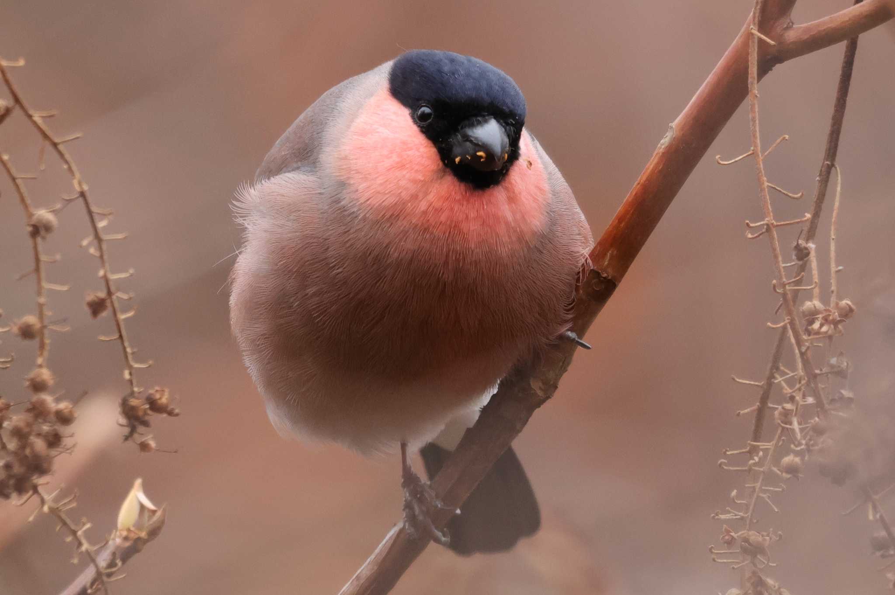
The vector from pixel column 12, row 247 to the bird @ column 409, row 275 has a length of 12 cm.
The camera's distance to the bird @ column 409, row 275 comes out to 25 cm.
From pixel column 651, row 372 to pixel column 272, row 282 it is 14 cm.
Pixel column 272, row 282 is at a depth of 26 cm.
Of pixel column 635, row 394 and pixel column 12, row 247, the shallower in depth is pixel column 12, row 247.
